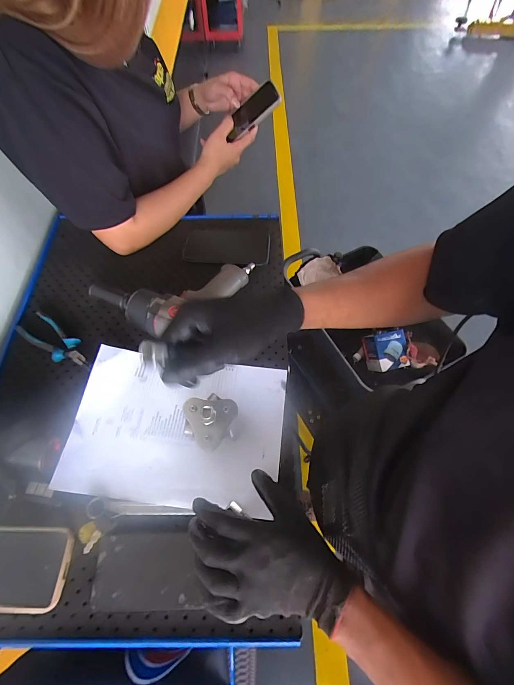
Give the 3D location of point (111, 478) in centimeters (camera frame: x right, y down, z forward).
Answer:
(-19.5, 18.3, 42.3)

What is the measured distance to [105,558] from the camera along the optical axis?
38.2 cm

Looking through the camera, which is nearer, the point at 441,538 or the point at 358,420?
the point at 441,538

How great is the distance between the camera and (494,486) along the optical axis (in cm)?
21.8

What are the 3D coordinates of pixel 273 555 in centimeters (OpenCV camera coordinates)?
(1.7, 22.2, 32.7)

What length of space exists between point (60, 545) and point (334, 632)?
1.076 feet

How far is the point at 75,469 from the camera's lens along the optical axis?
0.421 meters

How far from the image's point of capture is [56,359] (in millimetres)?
495

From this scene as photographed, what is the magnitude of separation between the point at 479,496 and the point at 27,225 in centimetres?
79.4

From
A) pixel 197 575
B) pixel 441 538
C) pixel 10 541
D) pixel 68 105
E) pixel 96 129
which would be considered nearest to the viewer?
pixel 441 538

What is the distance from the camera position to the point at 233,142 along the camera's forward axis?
64.4cm

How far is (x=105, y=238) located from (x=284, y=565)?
1.859ft

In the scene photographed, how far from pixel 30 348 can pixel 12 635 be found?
35.5cm

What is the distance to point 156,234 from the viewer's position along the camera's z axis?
61.3 cm

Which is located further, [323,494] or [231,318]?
[323,494]

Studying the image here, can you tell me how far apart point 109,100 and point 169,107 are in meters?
0.198

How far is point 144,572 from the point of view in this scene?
37.6 centimetres

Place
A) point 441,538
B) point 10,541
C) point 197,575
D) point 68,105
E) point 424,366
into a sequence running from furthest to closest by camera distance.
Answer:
point 424,366, point 68,105, point 10,541, point 197,575, point 441,538

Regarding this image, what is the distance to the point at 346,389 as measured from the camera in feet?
2.755

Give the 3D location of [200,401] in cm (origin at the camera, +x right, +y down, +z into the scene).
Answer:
(-7.8, 8.1, 43.3)

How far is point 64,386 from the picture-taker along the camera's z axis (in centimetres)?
48.7

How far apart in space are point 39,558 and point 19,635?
0.242 feet

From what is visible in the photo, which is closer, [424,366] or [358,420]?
[358,420]
